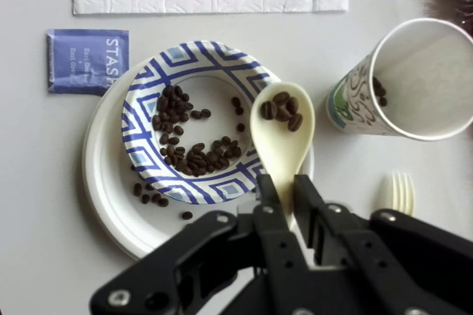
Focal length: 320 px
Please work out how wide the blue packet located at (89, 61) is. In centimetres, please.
7.8 centimetres
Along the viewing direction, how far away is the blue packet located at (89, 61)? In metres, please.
0.314 metres
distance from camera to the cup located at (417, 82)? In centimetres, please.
29.5 centimetres
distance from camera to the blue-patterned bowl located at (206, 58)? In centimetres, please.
30.3 centimetres
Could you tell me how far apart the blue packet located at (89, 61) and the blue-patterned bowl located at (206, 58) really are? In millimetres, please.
116 millimetres
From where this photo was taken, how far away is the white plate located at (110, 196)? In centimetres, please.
31.3 centimetres
